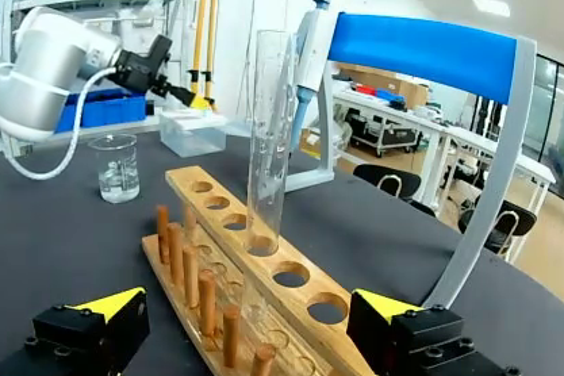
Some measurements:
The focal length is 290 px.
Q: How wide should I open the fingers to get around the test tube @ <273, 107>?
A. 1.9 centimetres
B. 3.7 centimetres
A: A. 1.9 centimetres
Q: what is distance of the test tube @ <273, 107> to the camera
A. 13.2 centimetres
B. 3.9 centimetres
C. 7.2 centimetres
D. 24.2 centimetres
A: A. 13.2 centimetres
